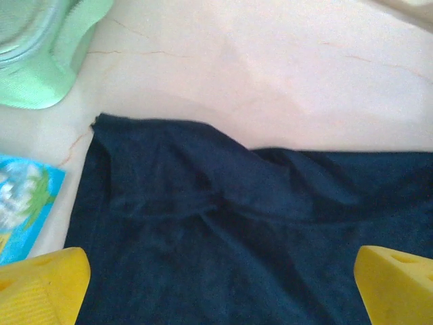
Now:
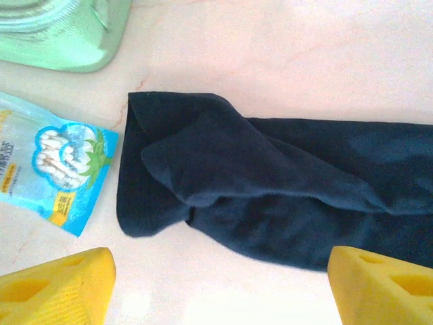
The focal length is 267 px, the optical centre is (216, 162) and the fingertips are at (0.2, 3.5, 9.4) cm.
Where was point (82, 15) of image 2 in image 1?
[38, 58]
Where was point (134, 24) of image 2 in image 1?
[90, 67]
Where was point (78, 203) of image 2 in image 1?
[12, 244]
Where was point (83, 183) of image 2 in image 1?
[21, 223]
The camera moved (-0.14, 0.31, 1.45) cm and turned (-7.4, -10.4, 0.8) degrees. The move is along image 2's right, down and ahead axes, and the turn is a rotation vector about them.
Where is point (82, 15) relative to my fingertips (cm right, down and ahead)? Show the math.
In image 1: (38, 58)
Lens distortion: small
Corrected for the turn = (38, 58) rotated by (7.4, 10.4, -0.8) degrees = (92, 31)
Disparity in y = 31 - 15 = 16 px
Pixels from centre = 31 - 162 = -131 px
Depth = (focal length · move down - pixels from centre · move ahead) / disparity = (267 · 0.31 - (-131) · 1.45) / 16 = (82.77 - (-189.95)) / 16 = 272.72 / 16 = 17.0 cm
Right of the camera = (x - centre x) · depth / focal length = (82 - 216) · 17.0 / 267 = -8.5 cm
Down from the camera = (y - centre y) · depth / focal length = (15 - 162) · 17.0 / 267 = -9.4 cm
Offset = (right, down, depth) - fingertips = (-8.5, -9.4, 17.0) - (0.2, 3.5, 9.4) = (-8.7, -12.9, 7.6) cm
Would closing now pinch that exact spot? no
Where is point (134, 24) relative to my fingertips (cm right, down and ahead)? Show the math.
In image 1: (90, 67)
Lens distortion: small
Corrected for the turn = (90, 67) rotated by (7.4, 10.4, -0.8) degrees = (139, 36)
Disparity in y = 36 - 24 = 12 px
Pixels from centre = 36 - 162 = -126 px
Depth = (focal length · move down - pixels from centre · move ahead) / disparity = (267 · 0.31 - (-126) · 1.45) / 12 = (82.77 - (-182.7)) / 12 = 265.47 / 12 = 22.1 cm
Right of the camera = (x - centre x) · depth / focal length = (134 - 216) · 22.1 / 267 = -6.8 cm
Down from the camera = (y - centre y) · depth / focal length = (24 - 162) · 22.1 / 267 = -11.4 cm
Offset = (right, down, depth) - fingertips = (-6.8, -11.4, 22.1) - (0.2, 3.5, 9.4) = (-7.0, -14.9, 12.7) cm
Would closing now pinch that exact spot? no
